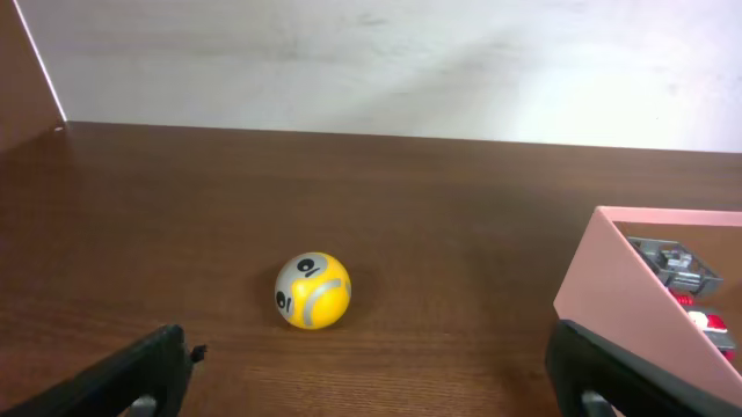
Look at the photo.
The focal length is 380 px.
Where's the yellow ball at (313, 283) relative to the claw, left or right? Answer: left
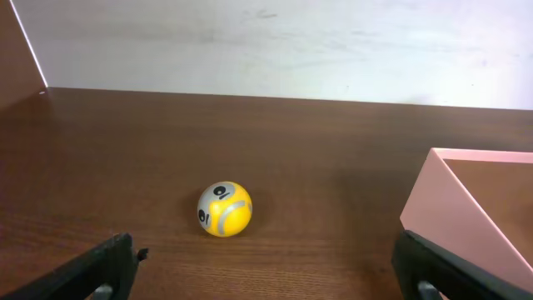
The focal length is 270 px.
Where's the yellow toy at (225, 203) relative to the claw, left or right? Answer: left
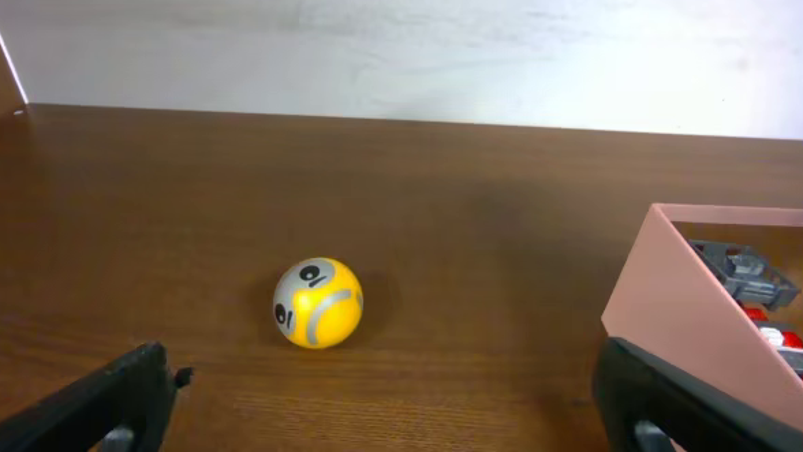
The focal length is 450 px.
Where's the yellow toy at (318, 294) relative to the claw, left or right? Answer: left
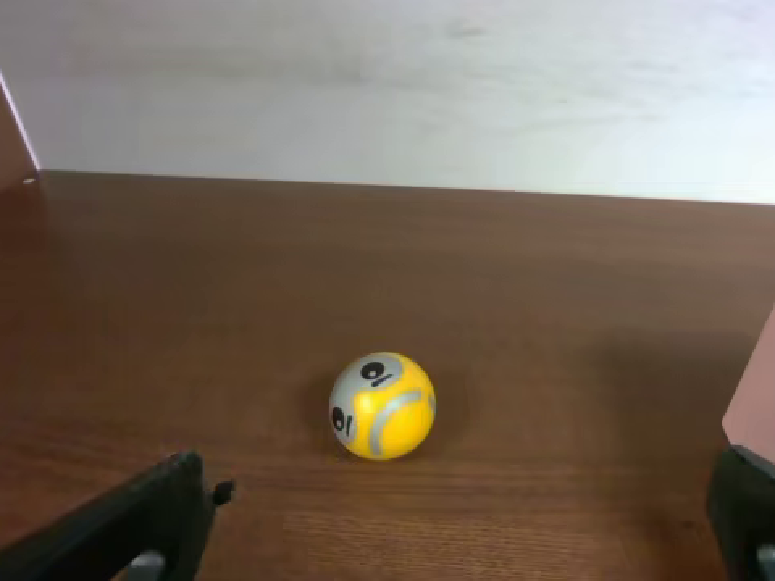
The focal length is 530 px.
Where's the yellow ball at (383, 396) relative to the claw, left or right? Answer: left
